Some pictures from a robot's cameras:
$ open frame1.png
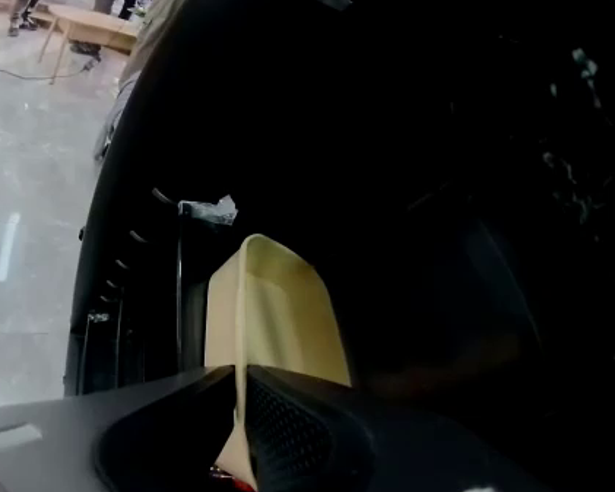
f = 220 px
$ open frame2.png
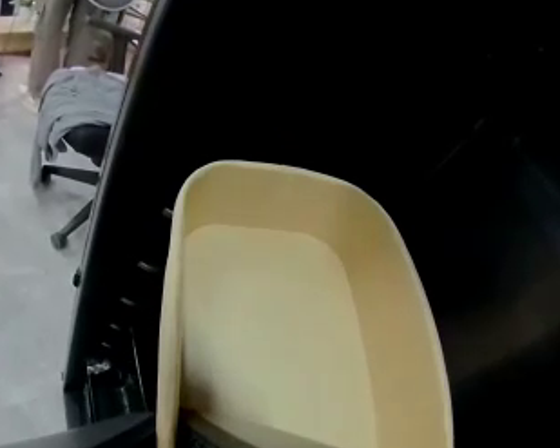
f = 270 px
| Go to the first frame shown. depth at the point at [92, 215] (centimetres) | 16 |
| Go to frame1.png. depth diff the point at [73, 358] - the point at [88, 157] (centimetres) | -35 |
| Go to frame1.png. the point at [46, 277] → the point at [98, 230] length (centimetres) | 61 |
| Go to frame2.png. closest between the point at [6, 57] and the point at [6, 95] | point at [6, 95] |
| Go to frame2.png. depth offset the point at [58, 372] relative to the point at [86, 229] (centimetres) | -37 |
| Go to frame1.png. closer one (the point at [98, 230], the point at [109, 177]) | point at [109, 177] |
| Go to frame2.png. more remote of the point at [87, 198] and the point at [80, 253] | point at [87, 198] |
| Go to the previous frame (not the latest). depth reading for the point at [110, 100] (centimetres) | 95 |
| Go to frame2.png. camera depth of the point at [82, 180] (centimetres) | 90 |
